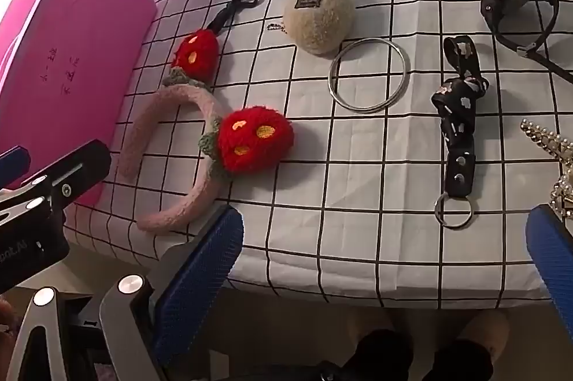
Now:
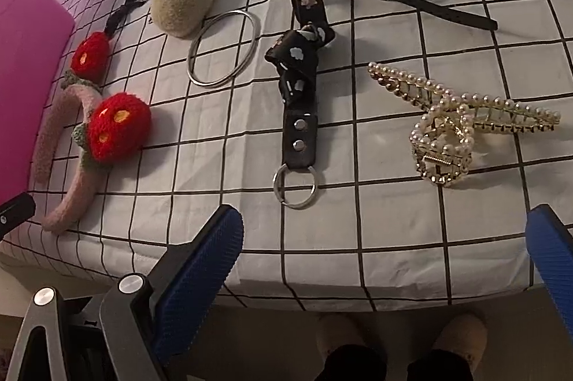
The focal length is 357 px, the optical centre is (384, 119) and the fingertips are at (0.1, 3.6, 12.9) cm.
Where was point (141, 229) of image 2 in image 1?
[283, 239]
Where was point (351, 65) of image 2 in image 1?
[498, 113]
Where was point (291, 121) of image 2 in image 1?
[453, 157]
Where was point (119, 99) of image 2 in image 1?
[260, 113]
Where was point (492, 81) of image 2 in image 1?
out of view
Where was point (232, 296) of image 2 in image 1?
[376, 299]
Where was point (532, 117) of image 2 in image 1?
out of view
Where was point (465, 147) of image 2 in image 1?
out of view
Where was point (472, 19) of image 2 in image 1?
out of view
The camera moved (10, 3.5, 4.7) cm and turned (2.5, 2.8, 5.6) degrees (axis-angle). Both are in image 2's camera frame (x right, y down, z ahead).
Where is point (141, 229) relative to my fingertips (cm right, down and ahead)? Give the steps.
In image 1: (283, 239)
Lens distortion: too large to triangulate
Estimated depth ~ 21.7 cm
Right of the camera ~ -18.6 cm
Down from the camera ~ 8.4 cm
From the fingertips = (right, down, depth) - fingertips = (-18.6, 8.4, 21.7) - (0.1, 3.6, 12.9) = (-18.7, 4.8, 8.8) cm
Between the fingers? no
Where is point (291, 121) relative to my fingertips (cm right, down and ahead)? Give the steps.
In image 1: (453, 157)
Lens distortion: small
Corrected for the turn = (453, 157) rotated by (-2.5, -2.8, -5.6) degrees = (440, 166)
Shift in x = 440 - 291 = 149 px
Pixels from centre = 440 - 384 = 56 px
Depth = (focal length * move right - pixels from centre * move ahead) / shift = (357 * 10 - 56 * 4.7) / 149 = (3570 - 263.2) / 149 = 3306.8 / 149 = 22.2 cm
Right of the camera = (x - centre x) * depth / focal length = (291 - 384) * 22.2 / 357 = -5.8 cm
Down from the camera = (y - centre y) * depth / focal length = (121 - 119) * 22.2 / 357 = 0.1 cm
From the fingertips = (right, down, depth) - fingertips = (-5.8, 0.1, 22.2) - (0.1, 3.6, 12.9) = (-5.9, -3.5, 9.3) cm
Between the fingers? no
